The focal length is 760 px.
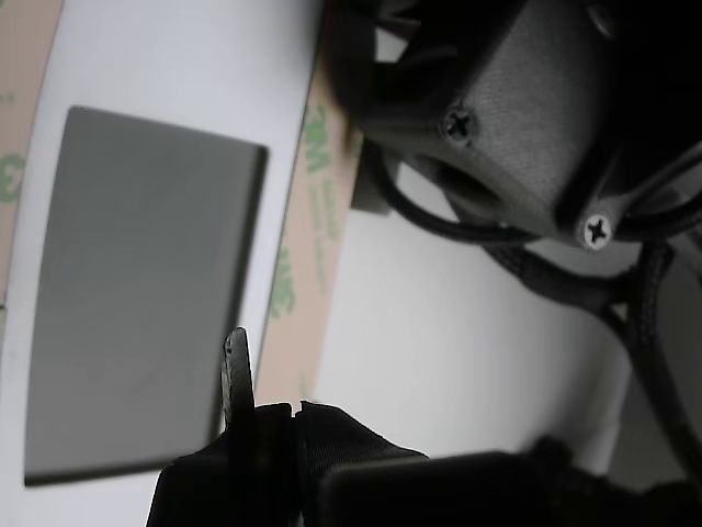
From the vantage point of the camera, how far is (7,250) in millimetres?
172

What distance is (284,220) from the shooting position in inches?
9.83

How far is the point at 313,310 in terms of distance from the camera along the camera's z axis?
26.8 centimetres

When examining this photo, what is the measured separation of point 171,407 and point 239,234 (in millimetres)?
59

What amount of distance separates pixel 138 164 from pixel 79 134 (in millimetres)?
23

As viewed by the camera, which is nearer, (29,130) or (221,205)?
(29,130)

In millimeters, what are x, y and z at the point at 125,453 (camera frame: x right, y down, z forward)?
(-73, 53, 218)

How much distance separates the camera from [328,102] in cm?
25.4

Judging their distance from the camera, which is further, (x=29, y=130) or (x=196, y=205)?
(x=196, y=205)

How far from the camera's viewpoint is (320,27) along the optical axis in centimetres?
24.5

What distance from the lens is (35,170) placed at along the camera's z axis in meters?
0.175

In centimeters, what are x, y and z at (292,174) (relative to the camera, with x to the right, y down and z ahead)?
(-2.3, -3.5, 24.9)

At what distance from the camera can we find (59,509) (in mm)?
199

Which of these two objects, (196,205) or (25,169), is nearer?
(25,169)

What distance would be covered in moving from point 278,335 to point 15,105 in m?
0.125

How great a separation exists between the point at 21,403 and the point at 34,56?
0.093 m

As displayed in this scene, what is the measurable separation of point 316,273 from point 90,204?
0.096 meters

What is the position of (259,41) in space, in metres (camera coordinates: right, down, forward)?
(-0.033, -0.075, 0.225)

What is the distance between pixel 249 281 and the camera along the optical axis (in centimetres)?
24.5

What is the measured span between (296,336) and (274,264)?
2.9 centimetres

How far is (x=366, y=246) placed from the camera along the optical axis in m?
0.297
